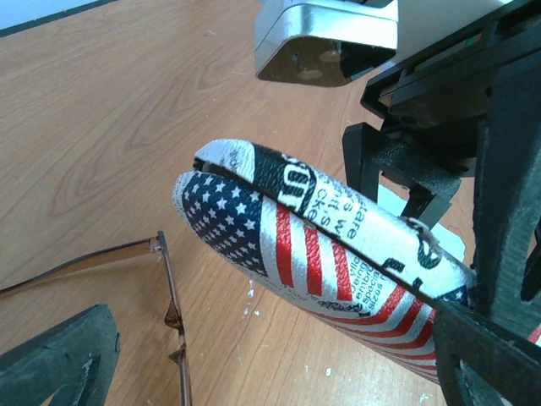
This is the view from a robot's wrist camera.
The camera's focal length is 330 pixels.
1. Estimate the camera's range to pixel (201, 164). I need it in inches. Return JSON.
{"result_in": 3.4}
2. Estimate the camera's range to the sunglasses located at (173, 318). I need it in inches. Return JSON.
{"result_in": 8.4}
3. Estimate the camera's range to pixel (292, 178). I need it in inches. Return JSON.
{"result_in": 3.1}
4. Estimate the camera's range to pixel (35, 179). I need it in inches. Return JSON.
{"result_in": 10.6}
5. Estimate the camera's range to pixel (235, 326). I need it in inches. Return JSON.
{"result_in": 10.0}
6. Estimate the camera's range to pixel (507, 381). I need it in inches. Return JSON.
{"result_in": 2.5}
